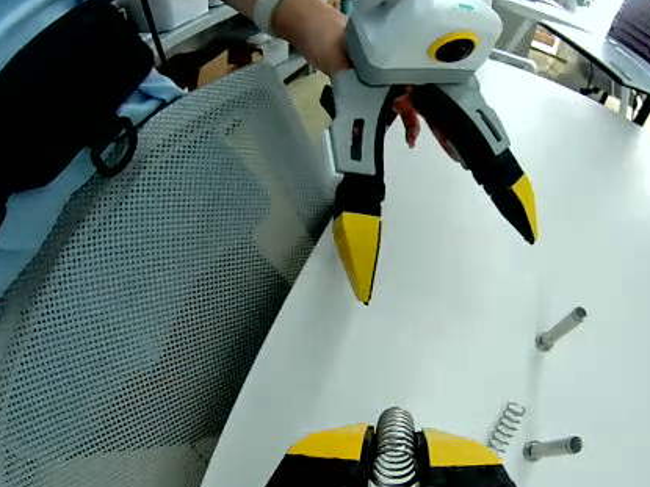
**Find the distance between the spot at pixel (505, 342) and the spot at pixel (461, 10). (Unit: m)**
0.236

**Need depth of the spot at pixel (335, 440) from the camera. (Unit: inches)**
3.4

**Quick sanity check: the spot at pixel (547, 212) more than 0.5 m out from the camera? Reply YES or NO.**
NO

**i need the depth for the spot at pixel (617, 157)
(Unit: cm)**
37.5

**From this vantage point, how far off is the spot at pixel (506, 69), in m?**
0.541

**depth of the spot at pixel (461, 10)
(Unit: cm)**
11.9

